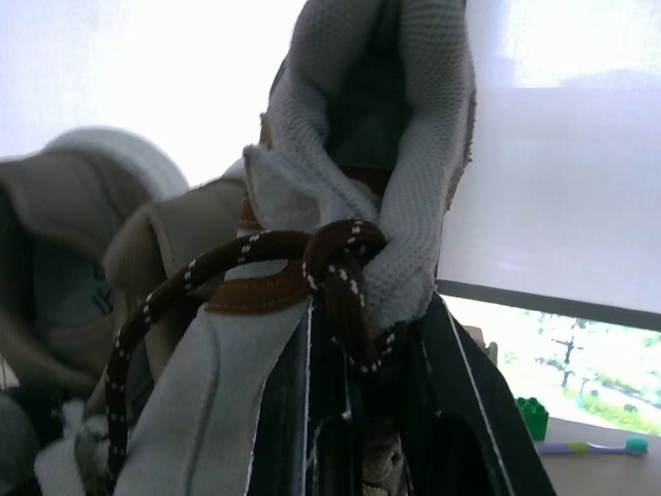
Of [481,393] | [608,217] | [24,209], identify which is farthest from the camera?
[608,217]

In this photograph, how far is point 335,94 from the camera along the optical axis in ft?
0.305

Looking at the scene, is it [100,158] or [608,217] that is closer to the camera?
[100,158]

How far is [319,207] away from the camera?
83 millimetres

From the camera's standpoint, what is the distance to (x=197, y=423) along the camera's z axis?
0.089 m

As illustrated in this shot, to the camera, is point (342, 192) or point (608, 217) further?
point (608, 217)

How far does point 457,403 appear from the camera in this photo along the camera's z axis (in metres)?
0.059

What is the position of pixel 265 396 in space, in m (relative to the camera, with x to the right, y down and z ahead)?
(-0.010, 0.022, 0.062)

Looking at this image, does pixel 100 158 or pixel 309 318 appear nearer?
pixel 309 318

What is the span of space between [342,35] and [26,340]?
0.192m

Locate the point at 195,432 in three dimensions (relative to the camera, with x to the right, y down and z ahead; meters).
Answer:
(-0.029, 0.040, 0.089)

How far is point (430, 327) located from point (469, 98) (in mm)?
51

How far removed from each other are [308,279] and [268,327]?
3.6cm

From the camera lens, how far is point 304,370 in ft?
0.203

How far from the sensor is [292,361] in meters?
0.064

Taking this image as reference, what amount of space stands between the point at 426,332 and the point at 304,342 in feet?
0.068

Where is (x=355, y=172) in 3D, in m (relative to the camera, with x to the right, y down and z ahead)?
(0.006, -0.019, 0.097)

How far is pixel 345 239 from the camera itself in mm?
68

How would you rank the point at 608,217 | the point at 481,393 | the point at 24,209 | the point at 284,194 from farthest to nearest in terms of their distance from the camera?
the point at 608,217
the point at 24,209
the point at 284,194
the point at 481,393

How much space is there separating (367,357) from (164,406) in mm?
58

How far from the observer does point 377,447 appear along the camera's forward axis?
75mm

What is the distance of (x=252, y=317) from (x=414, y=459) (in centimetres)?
5.1

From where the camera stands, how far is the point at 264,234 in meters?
0.080
